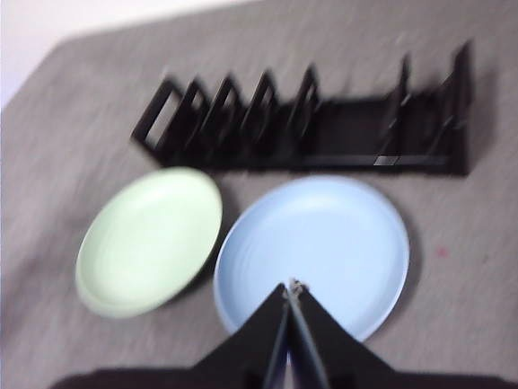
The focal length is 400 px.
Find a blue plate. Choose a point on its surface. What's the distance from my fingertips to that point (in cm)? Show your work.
Where the fingertips would meet: pixel (294, 292), depth ≈ 13.4 cm
Blue plate: pixel (311, 253), depth ≈ 43.1 cm
Ahead = object depth − fingertip depth = 43.1 − 13.4 = 29.7 cm
Right of the fingertips ≈ 1.9 cm
Down from the fingertips ≈ 1.6 cm
Distance = √(ahead² + right² + down²) = √(29.7² + 1.9² + 1.6²) = 29.8 cm
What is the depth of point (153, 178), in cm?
55.2
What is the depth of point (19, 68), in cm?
97.0
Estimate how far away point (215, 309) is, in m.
0.436
